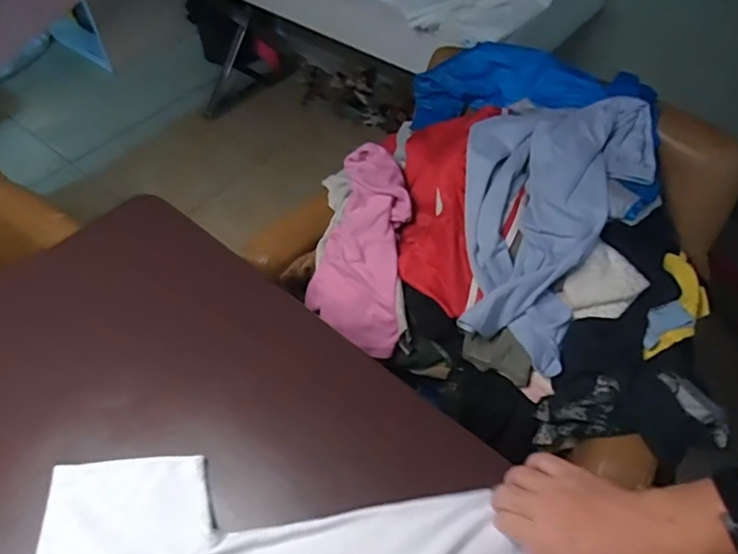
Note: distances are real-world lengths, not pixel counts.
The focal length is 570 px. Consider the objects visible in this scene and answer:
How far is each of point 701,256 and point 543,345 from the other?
1.092 feet

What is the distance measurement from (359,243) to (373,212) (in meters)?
0.066

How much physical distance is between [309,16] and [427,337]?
99.6 cm

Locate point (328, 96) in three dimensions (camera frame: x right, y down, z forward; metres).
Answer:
(-0.170, -0.741, 2.334)

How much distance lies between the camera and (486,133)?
91.4 centimetres

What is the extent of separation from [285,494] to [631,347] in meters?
0.528

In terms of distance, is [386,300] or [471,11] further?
[471,11]

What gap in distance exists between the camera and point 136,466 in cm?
60.4

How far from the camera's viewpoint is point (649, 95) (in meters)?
0.918

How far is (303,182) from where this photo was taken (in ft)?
7.392

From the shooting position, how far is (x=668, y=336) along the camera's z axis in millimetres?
827

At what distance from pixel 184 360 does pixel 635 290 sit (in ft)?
2.084

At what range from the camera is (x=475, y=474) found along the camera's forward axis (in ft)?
1.981

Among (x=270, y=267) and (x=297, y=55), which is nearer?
(x=270, y=267)

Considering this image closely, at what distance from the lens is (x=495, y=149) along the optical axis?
0.913 metres

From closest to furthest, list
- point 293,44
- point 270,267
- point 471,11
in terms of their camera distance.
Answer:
point 270,267 → point 471,11 → point 293,44

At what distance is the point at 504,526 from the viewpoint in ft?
1.726

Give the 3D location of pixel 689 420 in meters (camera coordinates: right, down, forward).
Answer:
(0.419, 0.188, 0.765)

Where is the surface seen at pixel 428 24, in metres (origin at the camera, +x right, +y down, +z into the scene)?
(0.131, -0.563, 1.276)

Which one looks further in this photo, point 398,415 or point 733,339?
point 733,339

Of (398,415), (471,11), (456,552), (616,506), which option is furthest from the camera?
(471,11)

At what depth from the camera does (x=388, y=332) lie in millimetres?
948

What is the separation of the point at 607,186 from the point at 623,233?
0.265 ft
